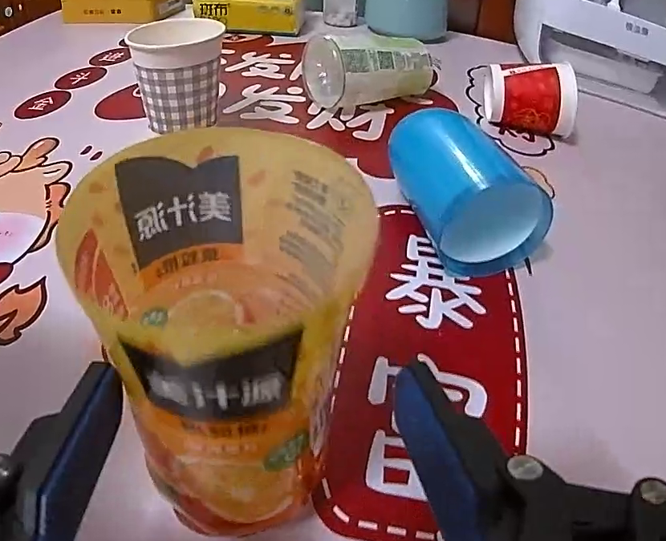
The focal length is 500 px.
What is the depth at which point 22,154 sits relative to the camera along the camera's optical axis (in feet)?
1.075

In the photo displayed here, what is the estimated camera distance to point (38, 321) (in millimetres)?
215

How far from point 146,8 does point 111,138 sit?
35.9 centimetres

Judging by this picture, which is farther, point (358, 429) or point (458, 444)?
point (358, 429)

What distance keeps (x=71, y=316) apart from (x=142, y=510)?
111mm

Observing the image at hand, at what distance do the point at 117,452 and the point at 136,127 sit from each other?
0.279 m

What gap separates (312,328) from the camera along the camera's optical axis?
0.081m

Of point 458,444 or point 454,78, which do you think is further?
point 454,78

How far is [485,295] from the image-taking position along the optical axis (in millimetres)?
262

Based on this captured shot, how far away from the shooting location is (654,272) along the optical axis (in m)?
0.291

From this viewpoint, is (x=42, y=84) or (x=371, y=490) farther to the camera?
(x=42, y=84)

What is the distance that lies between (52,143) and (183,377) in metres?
0.351

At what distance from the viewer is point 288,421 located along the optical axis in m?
0.104

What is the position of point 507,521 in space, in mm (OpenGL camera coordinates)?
(32, -44, -75)

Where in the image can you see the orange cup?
[225,329]

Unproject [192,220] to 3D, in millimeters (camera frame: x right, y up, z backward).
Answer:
(-37, 13, -125)

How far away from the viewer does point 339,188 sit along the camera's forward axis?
4.32 inches

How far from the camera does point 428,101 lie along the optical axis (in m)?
0.445
